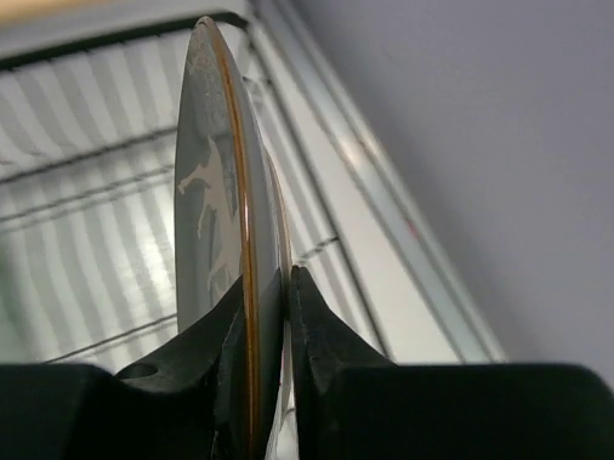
Operator: The point at <44, 381> or the point at <221, 1>, farther from camera? Tell me briefly.
Robot: The point at <221, 1>, by depth.
Operator: Say the depth of the point at <545, 342>. Tell me briefly.
Robot: Maybe 44.7 cm.
Operator: What distance separates the point at <478, 282> from the point at <43, 13>? Tell me briefly.
Robot: That's roughly 43.9 cm.
Operator: Does the point at <444, 284> sit beyond the 30 cm mark from the camera? Write 1 for yes and 0 for no.
Robot: 1
Operator: Could you work out the distance between the point at <44, 381> and the point at <221, 1>? Tell me briefly.
Robot: 56.0 cm
Operator: Which is at less depth: the point at <43, 13> or the point at <597, 313>? Tell me briefly.
Robot: The point at <43, 13>, I think.
Operator: Camera-to-point at <478, 282> range? Tell me briefly.
Robot: Looks like 49.5 cm.
